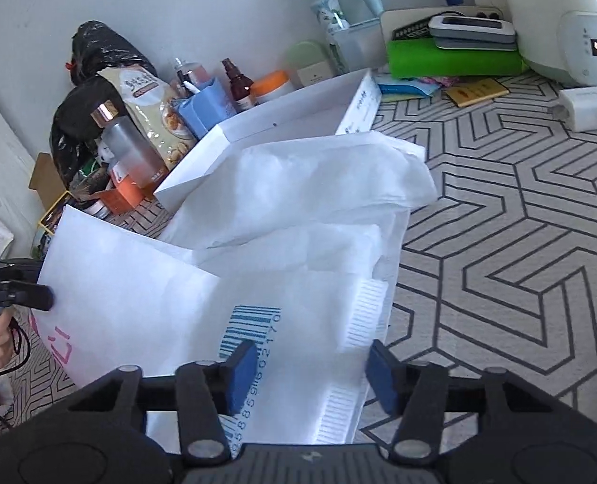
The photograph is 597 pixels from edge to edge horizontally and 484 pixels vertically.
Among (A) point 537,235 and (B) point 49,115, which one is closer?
(A) point 537,235

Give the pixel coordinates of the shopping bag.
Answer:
(261, 245)

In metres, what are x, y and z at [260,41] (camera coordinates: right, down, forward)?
(-0.067, -0.343, 0.531)

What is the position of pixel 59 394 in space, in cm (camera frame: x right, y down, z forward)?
(-26.1, 15.9, 29.1)

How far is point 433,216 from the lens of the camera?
226mm

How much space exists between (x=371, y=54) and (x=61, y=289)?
1.430ft

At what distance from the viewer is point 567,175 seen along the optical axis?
18.9cm

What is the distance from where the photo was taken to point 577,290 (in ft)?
0.448

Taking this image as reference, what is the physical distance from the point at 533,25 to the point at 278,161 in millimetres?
290

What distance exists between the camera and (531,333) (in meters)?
0.137

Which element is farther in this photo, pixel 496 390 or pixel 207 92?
pixel 207 92

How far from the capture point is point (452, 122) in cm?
30.2

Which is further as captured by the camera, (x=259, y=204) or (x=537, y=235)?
(x=259, y=204)

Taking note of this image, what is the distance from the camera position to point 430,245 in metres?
0.210

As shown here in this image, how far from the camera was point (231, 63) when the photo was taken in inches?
21.80

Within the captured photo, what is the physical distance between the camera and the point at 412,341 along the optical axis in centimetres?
17.0

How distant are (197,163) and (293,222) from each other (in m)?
0.289
